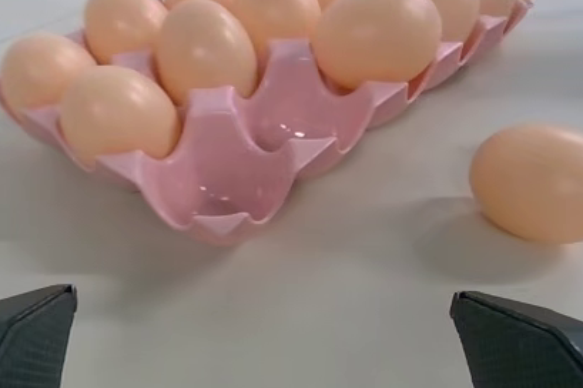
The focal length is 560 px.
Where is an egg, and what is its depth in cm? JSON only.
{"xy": [548, 183], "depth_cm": 16.8}
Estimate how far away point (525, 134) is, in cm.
17.8
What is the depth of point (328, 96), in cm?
20.5
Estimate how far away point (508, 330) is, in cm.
8.4
